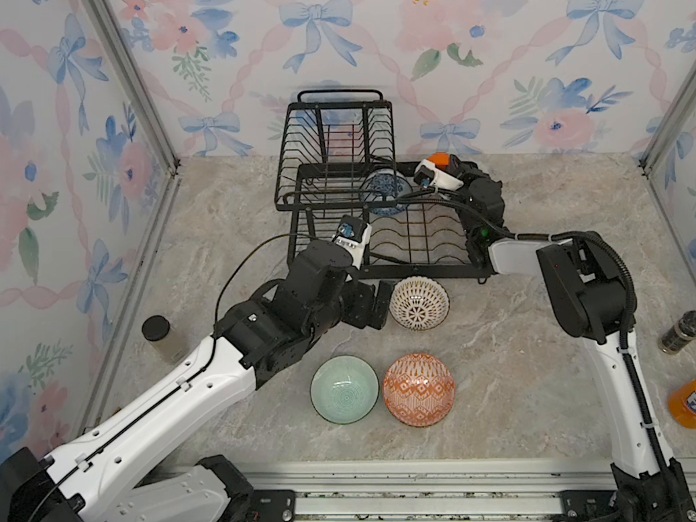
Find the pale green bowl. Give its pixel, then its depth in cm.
(342, 390), 86.6 cm
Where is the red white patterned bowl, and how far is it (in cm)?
(419, 390), 85.7 cm
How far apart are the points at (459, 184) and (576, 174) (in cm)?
40.2
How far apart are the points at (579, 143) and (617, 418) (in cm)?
74.8
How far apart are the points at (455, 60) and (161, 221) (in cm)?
74.8
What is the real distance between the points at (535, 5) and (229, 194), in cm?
77.0
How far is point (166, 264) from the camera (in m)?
1.047
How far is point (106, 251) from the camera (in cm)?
99.3
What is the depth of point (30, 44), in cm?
77.4
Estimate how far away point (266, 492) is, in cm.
77.6
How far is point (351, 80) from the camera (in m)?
1.095
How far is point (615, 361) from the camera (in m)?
0.655
